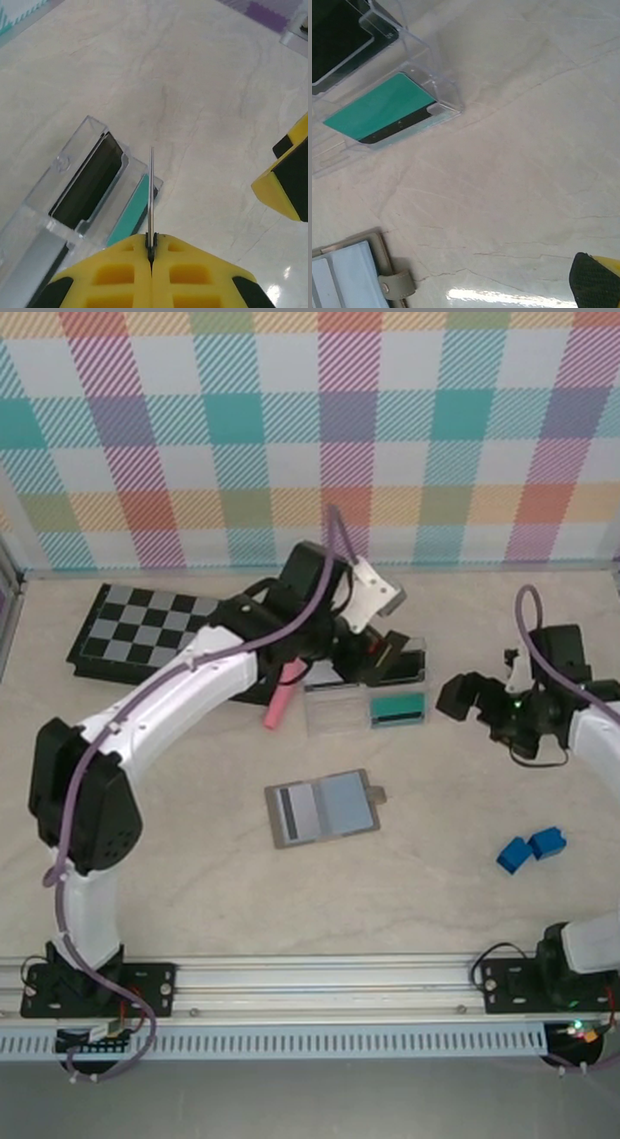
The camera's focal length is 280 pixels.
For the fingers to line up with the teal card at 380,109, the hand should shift 4 centimetres left.
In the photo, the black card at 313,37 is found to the left of the gripper.
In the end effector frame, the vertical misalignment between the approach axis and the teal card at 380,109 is 2 centimetres up.
